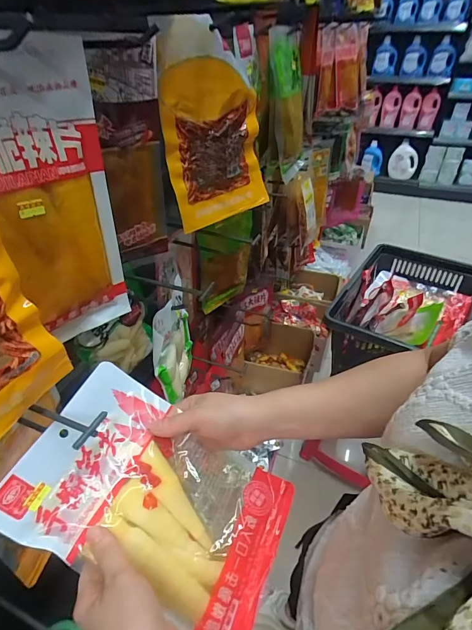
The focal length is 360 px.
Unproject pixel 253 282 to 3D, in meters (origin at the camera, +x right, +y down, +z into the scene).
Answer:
(0.050, -0.094, 1.080)

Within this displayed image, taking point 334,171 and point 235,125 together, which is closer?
point 235,125

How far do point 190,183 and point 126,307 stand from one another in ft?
0.698

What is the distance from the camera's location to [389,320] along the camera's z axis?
91.4 centimetres

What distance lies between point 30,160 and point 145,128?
0.609ft

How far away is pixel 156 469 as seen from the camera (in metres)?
0.344

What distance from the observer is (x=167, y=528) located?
322mm

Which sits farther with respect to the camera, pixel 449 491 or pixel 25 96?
pixel 25 96

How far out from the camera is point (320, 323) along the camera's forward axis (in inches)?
58.79

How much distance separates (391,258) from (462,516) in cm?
111.5

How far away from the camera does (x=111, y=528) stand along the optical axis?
1.001ft

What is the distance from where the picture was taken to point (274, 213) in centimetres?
106.0

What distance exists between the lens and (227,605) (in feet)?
1.019

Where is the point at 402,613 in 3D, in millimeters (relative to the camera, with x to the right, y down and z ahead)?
(70, 126, 147)

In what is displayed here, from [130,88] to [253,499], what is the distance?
468 millimetres

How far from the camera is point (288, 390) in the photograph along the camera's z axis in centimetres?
37.4

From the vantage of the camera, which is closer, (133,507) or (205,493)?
(133,507)

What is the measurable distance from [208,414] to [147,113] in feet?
1.163

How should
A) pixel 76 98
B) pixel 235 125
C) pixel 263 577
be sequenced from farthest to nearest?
pixel 235 125
pixel 263 577
pixel 76 98

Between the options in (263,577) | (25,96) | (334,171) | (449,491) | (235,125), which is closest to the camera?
(449,491)

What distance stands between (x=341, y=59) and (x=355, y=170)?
25.08 inches

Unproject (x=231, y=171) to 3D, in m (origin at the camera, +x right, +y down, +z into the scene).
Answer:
(-0.007, -0.217, 0.556)

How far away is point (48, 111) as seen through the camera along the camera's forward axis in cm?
29.4
